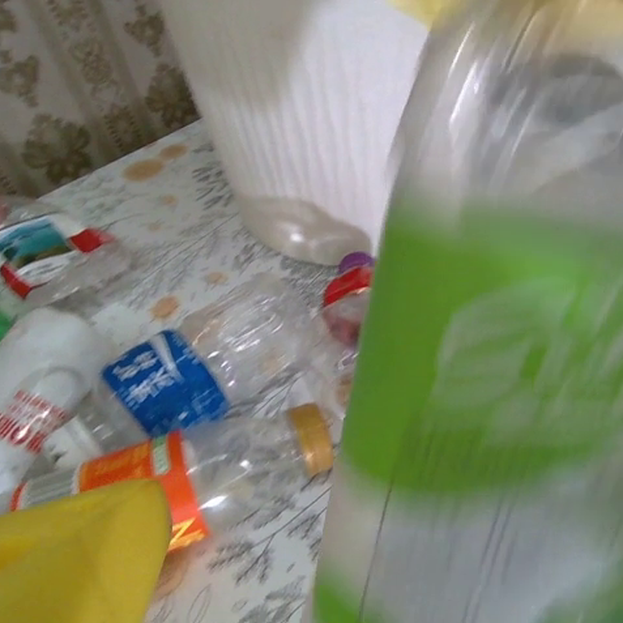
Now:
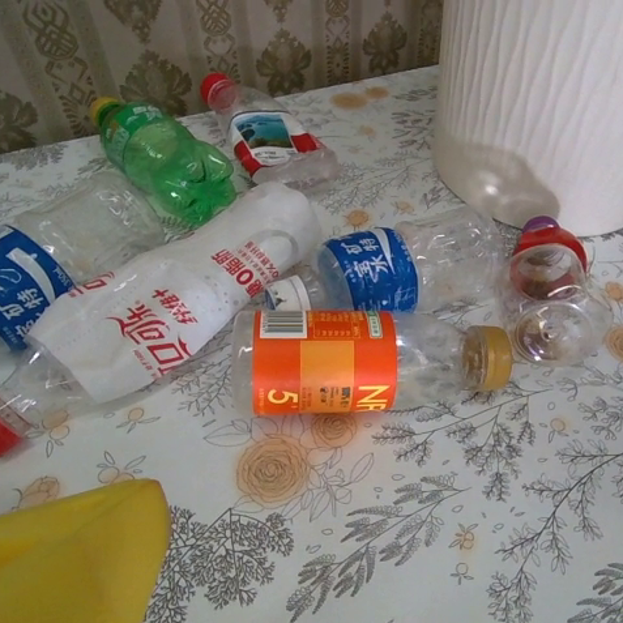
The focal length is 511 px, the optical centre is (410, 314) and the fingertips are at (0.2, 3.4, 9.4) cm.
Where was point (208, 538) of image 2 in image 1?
out of view
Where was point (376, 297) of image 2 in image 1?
[170, 414]
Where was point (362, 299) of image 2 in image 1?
[154, 422]
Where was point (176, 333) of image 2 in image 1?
out of view
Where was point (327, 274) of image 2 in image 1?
[108, 408]
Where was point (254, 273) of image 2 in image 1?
[31, 426]
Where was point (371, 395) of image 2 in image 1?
[178, 533]
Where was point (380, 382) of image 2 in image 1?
[182, 517]
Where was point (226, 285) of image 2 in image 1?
out of view
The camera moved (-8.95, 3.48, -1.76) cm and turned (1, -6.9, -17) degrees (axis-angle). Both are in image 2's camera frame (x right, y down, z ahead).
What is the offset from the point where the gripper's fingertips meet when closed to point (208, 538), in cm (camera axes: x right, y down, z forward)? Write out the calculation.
Same point in image 1: out of view, so can't triangulate
Estimated depth ≈ 25.3 cm
Right of the camera = (x − centre x) × depth ÷ focal length = (208 − 410) × 25.3 ÷ 511 = -10.0 cm
Down from the camera = (y − centre y) × depth ÷ focal length = (538 − 314) × 25.3 ÷ 511 = 11.1 cm
Offset = (right, down, depth) − fingertips = (-10.0, 11.1, 25.3) − (0.2, 3.4, 9.4) = (-10.2, 7.7, 15.9) cm
Between the fingers? no
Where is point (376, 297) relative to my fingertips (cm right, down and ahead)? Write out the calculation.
Same point in image 1: (170, 414)
Lens distortion: small
With the camera's turn undone = (170, 414) rotated by (-1, 6.9, 17) degrees = (221, 356)
Disparity in x = 221 − 376 = -155 px
Pixels from centre = 221 − 410 = -189 px
Depth = (focal length × move right − pixels from centre × move ahead) ÷ disparity = (511 × (-8.95) − (-189) × (-1.76)) ÷ (-155) = (-4573.45 − 332.64) ÷ (-155) = -4906.09 ÷ (-155) = 31.7 cm
Right of the camera = (x − centre x) × depth ÷ focal length = (376 − 410) × 31.7 ÷ 511 = -2.1 cm
Down from the camera = (y − centre y) × depth ÷ focal length = (297 − 314) × 31.7 ÷ 511 = -1.1 cm
Offset = (right, down, depth) − fingertips = (-2.1, -1.1, 31.7) − (0.2, 3.4, 9.4) = (-2.3, -4.5, 22.3) cm
Between the fingers? no
